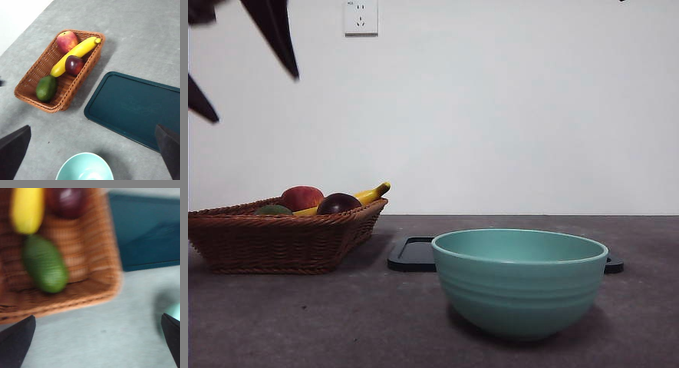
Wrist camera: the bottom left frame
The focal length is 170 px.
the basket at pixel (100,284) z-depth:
27.9 centimeters.
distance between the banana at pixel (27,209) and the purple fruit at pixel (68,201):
5.9 centimeters.
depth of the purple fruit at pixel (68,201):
24.5 centimeters.
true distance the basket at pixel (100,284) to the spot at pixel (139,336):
14.4 centimeters.
